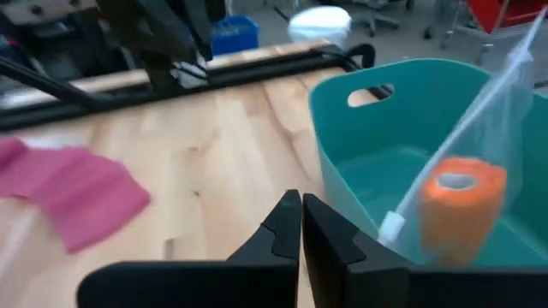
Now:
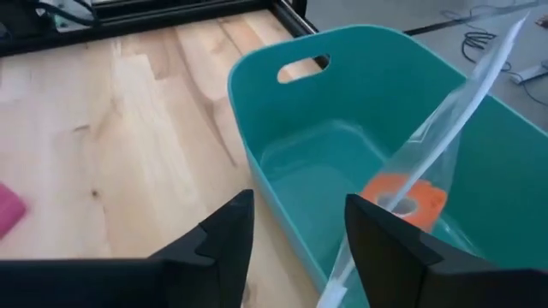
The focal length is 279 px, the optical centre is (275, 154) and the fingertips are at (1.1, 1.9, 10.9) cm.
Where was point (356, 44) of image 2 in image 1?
[416, 75]
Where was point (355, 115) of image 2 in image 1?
[421, 141]
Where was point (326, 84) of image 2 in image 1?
[391, 111]
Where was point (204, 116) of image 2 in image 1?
[284, 143]
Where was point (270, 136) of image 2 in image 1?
[343, 154]
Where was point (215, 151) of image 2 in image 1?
[292, 167]
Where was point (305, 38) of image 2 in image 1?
[371, 70]
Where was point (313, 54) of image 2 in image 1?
[379, 83]
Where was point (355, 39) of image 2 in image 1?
[415, 70]
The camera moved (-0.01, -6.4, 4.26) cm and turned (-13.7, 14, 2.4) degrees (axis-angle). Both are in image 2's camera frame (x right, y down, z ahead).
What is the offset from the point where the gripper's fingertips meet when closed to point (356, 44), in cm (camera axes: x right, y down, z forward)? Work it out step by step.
In image 1: (416, 75)
Lens distortion: small
With the camera's turn undone = (416, 75) rotated by (13.7, -14, -2.4) degrees = (343, 2)
Disparity in y = 2 − 44 = -42 px
Pixels from centre = 2 − 154 = -152 px
Depth = (focal length × move down − pixels from centre × move ahead) / disparity = (279 × (-6.4) − (-152) × 4.26) / (-42) = (-1785.6 − (-647.52)) / (-42) = -1138.08 / (-42) = 27.1 cm
Right of the camera = (x − centre x) × depth / focal length = (356 − 275) × 27.1 / 279 = 7.9 cm
Down from the camera = (y − centre y) × depth / focal length = (44 − 154) × 27.1 / 279 = -10.7 cm
Offset = (right, down, depth) − fingertips = (7.9, -10.7, 27.1) − (1.1, 1.9, 10.9) = (6.8, -12.6, 16.2) cm
Between the fingers? no
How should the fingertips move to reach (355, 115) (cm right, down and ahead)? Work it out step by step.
In image 1: (421, 141)
Lens distortion: small
With the camera's turn undone = (421, 141) rotated by (13.7, -14, -2.4) degrees = (344, 72)
Disparity in y = 72 − 115 = -43 px
Pixels from centre = 72 − 154 = -82 px
Depth = (focal length × move down − pixels from centre × move ahead) / disparity = (279 × (-6.4) − (-82) × 4.26) / (-43) = (-1785.6 − (-349.32)) / (-43) = -1436.28 / (-43) = 33.4 cm
Right of the camera = (x − centre x) × depth / focal length = (355 − 275) × 33.4 / 279 = 9.6 cm
Down from the camera = (y − centre y) × depth / focal length = (115 − 154) × 33.4 / 279 = -4.7 cm
Offset = (right, down, depth) − fingertips = (9.6, -4.7, 33.4) − (1.1, 1.9, 10.9) = (8.5, -6.6, 22.5) cm
Between the fingers? no
